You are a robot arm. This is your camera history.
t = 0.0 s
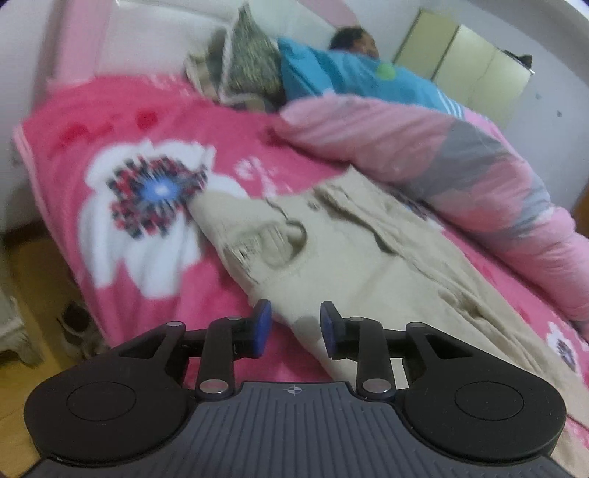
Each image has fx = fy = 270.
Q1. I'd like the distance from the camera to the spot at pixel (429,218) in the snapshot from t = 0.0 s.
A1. 58.6 cm

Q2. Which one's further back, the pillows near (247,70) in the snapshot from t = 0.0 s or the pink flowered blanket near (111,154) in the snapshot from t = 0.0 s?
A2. The pillows

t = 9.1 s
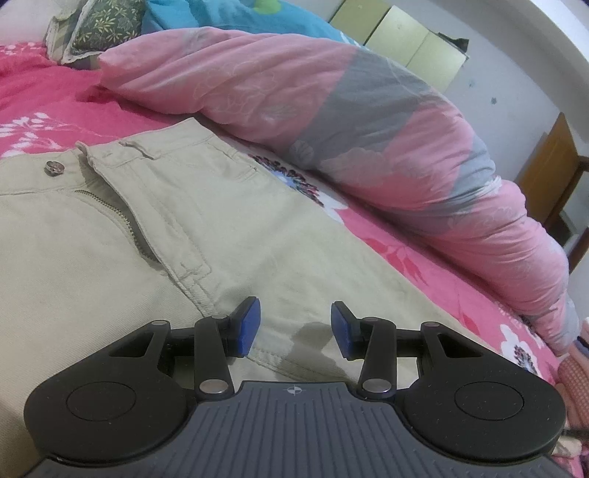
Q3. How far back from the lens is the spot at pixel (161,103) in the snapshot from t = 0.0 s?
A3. 37.2 cm

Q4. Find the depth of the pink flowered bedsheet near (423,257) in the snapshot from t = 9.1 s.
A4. 48.6 cm

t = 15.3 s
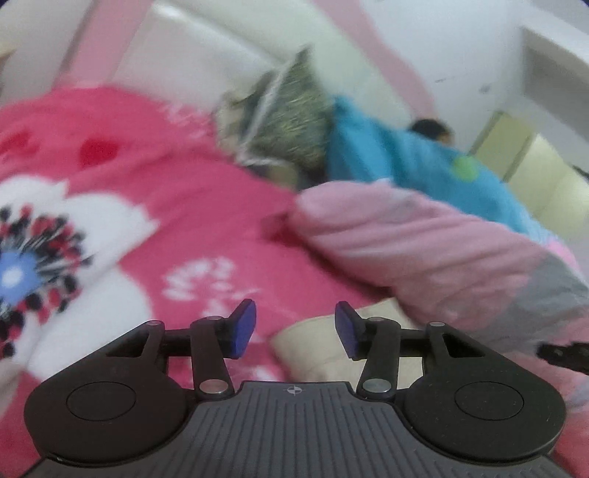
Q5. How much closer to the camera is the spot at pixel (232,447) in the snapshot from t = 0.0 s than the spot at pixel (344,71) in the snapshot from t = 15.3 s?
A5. 61.9 cm

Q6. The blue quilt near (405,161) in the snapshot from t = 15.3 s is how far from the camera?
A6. 43.0 cm

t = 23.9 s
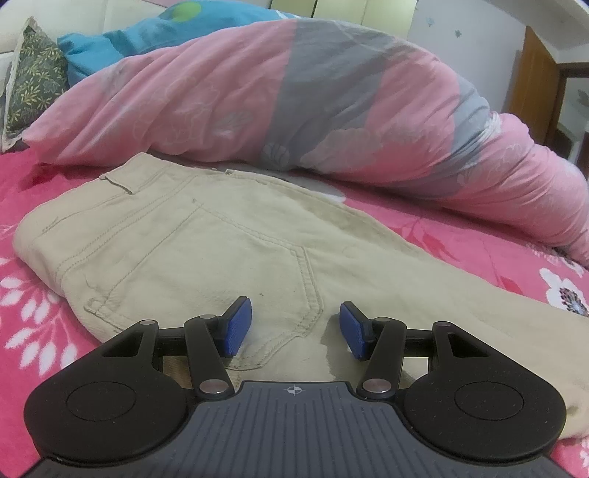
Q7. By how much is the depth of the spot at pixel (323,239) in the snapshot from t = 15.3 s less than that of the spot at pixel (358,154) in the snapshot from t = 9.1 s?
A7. 6.5 cm

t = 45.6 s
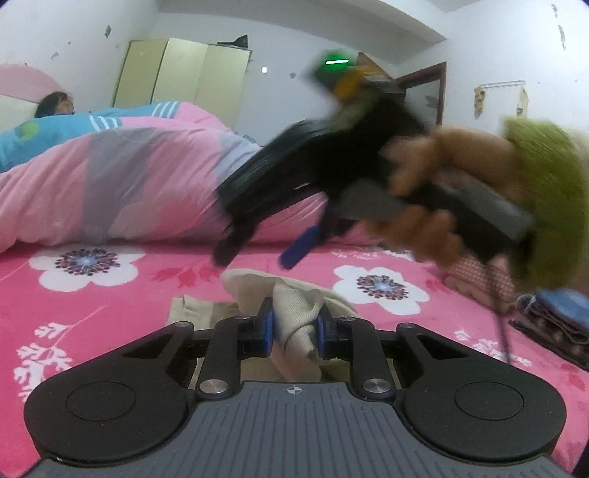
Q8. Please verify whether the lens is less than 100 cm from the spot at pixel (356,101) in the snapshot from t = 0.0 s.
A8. Yes

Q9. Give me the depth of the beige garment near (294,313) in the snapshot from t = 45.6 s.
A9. 13.8 cm

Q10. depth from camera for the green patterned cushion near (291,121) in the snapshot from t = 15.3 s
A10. 45.0 cm

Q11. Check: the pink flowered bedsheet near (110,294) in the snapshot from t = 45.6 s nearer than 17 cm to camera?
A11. No

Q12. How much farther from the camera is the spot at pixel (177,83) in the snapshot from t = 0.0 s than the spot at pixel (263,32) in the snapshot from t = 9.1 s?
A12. 18.5 cm

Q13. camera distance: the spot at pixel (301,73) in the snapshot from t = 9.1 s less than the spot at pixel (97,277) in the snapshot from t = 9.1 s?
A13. No

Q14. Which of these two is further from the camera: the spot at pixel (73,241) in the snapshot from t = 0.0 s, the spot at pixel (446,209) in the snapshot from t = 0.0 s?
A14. The spot at pixel (446,209) in the snapshot from t = 0.0 s

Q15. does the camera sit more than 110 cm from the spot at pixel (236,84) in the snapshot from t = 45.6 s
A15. Yes

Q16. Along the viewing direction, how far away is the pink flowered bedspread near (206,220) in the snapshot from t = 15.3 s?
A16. 27.1 cm

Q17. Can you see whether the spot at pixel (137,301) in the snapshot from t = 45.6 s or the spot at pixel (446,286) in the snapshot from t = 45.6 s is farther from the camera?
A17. The spot at pixel (446,286) in the snapshot from t = 45.6 s

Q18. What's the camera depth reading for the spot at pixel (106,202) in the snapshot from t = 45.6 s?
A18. 41.1 cm

